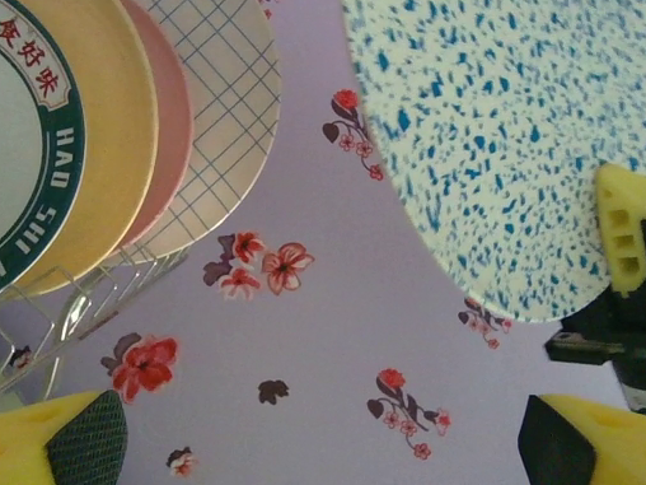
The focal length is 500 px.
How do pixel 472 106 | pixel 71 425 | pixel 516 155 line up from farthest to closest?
pixel 516 155 > pixel 472 106 > pixel 71 425

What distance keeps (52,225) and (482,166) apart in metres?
0.197

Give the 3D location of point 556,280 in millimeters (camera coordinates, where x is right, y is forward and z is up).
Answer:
(104, 224, -17)

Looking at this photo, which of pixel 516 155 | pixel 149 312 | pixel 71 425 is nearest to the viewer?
pixel 71 425

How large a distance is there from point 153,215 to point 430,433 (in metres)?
0.450

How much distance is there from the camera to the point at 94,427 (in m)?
0.084

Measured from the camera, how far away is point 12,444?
0.070m

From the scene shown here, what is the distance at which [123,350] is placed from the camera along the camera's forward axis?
67.7cm

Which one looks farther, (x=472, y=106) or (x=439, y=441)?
(x=439, y=441)

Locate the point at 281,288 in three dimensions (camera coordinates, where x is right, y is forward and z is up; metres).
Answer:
(-0.052, 0.630, -0.057)

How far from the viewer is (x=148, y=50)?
12.37 inches

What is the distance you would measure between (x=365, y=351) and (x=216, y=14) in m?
0.419

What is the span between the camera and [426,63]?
0.534ft

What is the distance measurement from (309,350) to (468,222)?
1.556 ft

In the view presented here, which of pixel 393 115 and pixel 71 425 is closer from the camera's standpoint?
pixel 71 425

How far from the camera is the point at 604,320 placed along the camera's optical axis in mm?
257

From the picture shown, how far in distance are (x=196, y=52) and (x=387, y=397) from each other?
451mm

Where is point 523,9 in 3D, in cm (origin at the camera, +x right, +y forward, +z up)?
(8.1, 19.8, 9.4)

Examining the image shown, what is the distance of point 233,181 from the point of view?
359 mm

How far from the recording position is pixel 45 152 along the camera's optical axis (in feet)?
0.801

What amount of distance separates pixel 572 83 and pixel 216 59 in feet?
0.778

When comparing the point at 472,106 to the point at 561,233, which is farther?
the point at 561,233

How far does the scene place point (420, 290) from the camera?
1.969 feet
